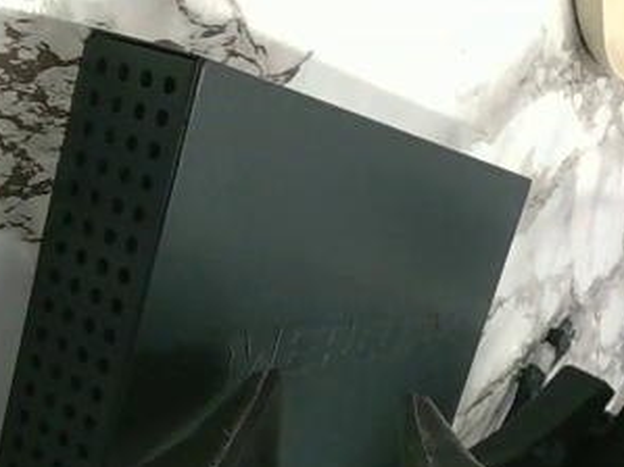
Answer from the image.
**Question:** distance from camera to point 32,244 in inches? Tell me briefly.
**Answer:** Point 32,244 is at a depth of 5.5 inches.

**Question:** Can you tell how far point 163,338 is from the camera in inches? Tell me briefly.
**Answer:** The z-distance from the camera to point 163,338 is 5.3 inches.

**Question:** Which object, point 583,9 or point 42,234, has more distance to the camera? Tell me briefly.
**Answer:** When point 583,9 and point 42,234 are compared by camera distance, the farther is point 583,9.

